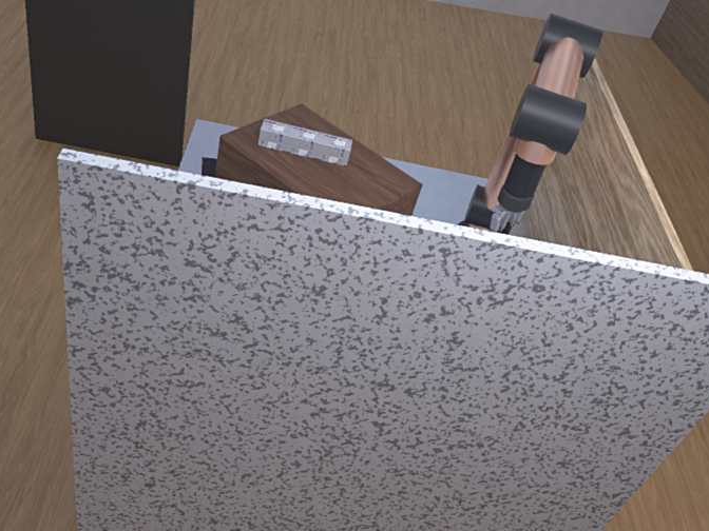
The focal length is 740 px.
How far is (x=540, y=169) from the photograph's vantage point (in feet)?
4.37

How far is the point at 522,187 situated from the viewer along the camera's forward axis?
135.3cm

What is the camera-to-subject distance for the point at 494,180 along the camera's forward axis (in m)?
1.70

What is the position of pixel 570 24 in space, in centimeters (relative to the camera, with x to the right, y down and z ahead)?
(41.2, -46.1, 141.3)

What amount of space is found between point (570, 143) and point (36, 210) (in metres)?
1.96

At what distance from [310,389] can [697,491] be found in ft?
5.70

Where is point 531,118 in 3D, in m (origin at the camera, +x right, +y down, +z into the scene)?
(0.300, -0.250, 1.257)

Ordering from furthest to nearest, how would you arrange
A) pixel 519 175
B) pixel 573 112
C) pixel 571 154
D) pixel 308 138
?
pixel 571 154 → pixel 308 138 → pixel 519 175 → pixel 573 112

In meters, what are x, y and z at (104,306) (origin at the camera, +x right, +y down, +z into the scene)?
(-0.333, 0.054, 1.000)

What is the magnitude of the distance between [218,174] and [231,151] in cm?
8.2

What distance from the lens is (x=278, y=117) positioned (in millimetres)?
1657

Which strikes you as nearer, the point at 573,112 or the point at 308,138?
the point at 573,112

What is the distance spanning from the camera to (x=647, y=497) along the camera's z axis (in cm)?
224.8

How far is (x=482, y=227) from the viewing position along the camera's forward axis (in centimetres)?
178.2

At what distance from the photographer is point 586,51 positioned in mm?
1406

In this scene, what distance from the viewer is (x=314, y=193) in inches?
58.44

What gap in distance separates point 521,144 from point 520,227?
678 mm

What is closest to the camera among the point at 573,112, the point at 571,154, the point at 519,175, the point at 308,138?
the point at 573,112

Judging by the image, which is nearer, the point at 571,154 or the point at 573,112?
the point at 573,112

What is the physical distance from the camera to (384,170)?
5.245 ft

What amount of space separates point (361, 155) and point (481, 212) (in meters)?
0.33

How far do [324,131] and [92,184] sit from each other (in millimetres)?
853
